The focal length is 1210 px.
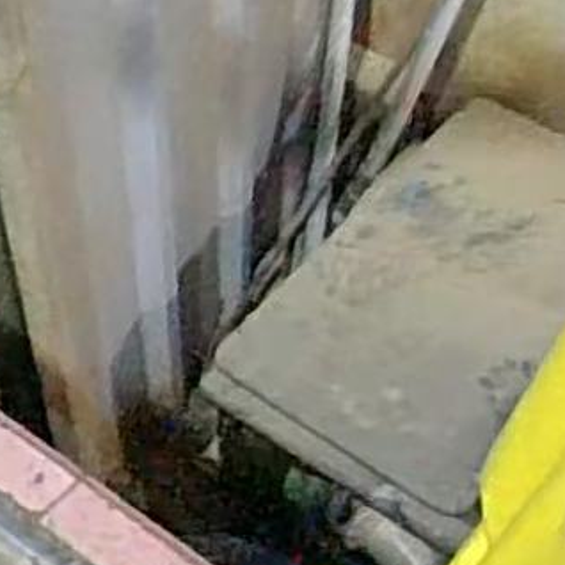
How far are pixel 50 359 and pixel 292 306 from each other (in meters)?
0.282

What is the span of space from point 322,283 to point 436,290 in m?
0.131

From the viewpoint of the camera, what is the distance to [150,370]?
1.478 m

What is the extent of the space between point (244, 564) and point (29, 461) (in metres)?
0.729

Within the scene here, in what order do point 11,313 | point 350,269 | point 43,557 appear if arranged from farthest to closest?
1. point 350,269
2. point 11,313
3. point 43,557

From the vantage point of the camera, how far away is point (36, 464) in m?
0.772

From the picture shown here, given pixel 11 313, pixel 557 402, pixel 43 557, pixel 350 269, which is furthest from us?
pixel 350 269

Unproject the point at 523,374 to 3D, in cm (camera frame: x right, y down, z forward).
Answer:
(26.1, 10.1, 133.9)

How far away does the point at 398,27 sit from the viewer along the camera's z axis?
1688mm

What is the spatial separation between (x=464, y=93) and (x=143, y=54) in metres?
0.486

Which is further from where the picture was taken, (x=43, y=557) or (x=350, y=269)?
(x=350, y=269)

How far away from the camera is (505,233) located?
147.1 centimetres

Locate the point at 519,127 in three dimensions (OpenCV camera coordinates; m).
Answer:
(0.301, -0.197, 1.595)

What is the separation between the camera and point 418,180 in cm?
153.6

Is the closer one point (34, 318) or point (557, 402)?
point (557, 402)

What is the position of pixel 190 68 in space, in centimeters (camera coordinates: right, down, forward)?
(-10.2, -23.7, 135.9)

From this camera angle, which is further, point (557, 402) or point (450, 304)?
point (450, 304)

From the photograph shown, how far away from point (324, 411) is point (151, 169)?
339 mm

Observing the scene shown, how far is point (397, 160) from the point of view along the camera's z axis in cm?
157.9

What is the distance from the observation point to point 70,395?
1.375 meters

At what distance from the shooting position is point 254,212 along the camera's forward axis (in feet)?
5.202

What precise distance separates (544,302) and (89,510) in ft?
2.532

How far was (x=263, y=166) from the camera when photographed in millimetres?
1556
